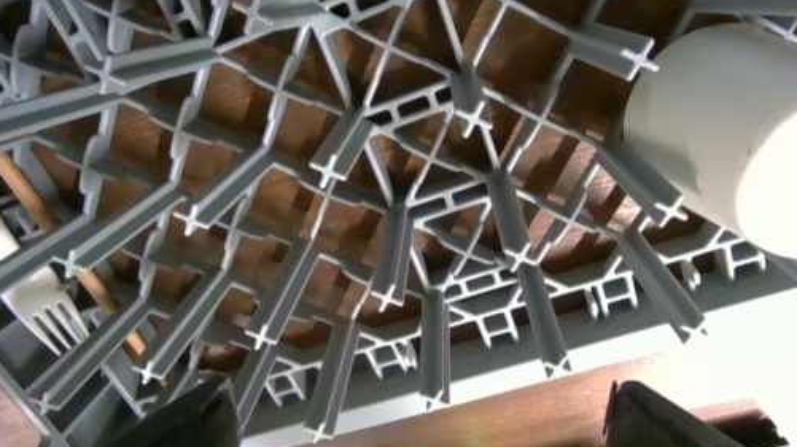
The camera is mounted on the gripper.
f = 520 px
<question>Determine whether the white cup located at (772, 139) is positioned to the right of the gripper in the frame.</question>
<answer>yes</answer>
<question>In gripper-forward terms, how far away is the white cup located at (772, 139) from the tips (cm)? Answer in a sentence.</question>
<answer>Along the gripper's pointing direction, the white cup located at (772, 139) lies ahead of the fingertips by 7.6 cm.</answer>
